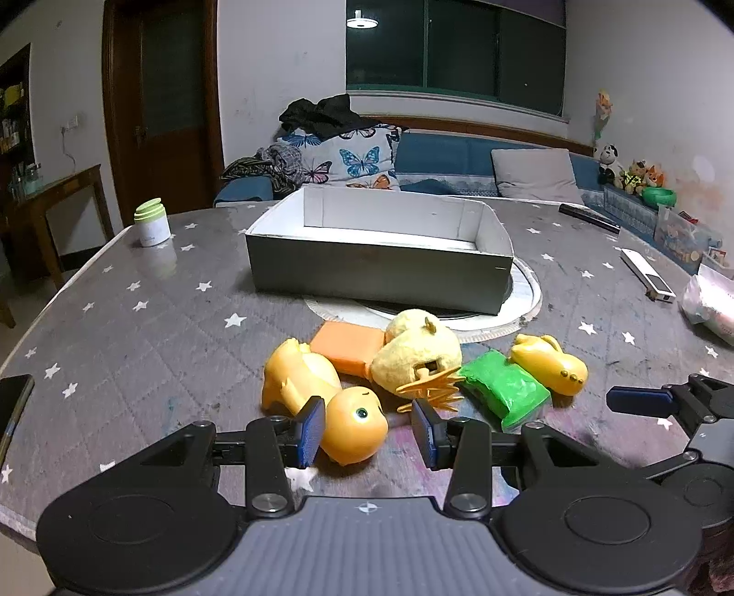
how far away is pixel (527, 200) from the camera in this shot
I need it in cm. Around 74.5 cm
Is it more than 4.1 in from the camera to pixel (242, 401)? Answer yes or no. Yes
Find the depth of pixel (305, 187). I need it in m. Around 0.477 m
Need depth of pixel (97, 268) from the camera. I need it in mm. Around 453 mm
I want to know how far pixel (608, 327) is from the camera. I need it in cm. Around 32.8 cm
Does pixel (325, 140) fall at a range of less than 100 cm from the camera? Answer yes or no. No
